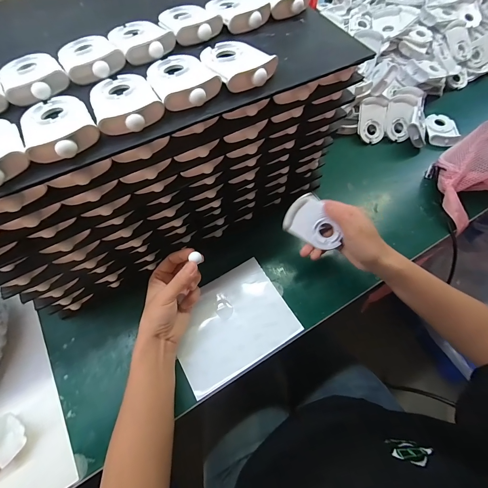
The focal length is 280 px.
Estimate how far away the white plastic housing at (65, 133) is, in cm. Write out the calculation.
Opposite edges: (26, 152), (96, 125)
True size ≈ 6.6 cm
Size in pixels = √((96 − 26)² + (152 − 125)²) = 75 px
Depth = focal length × true size / size in pixels = 280 × 6.6 / 75 = 24.6 cm
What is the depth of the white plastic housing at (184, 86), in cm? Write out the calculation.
Opposite edges: (165, 108), (216, 74)
True size ≈ 6.0 cm
Size in pixels = √((216 − 165)² + (108 − 74)²) = 61 px
Depth = focal length × true size / size in pixels = 280 × 6.0 / 61 = 27.5 cm
